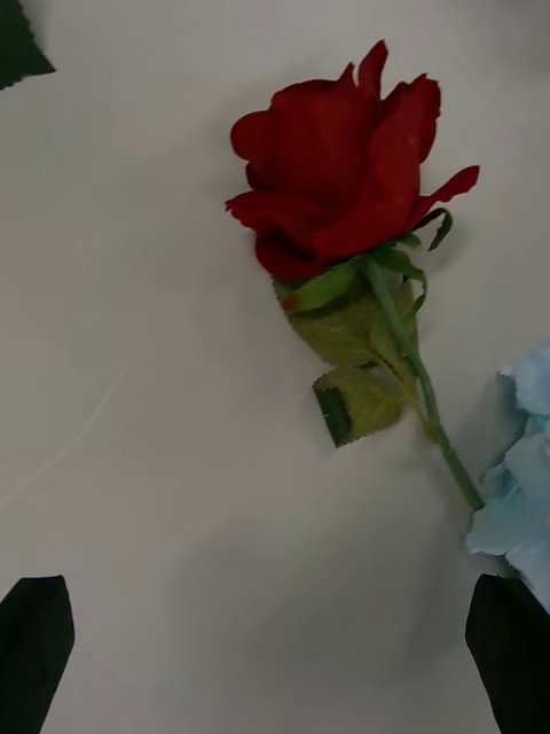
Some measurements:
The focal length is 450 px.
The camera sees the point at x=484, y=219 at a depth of 0.220m.
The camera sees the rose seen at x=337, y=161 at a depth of 0.148m.
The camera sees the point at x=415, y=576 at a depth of 0.195m.
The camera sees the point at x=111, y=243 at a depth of 0.187m.
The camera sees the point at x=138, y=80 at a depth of 0.196m.
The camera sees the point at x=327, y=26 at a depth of 0.216m.
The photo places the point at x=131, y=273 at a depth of 0.187m.
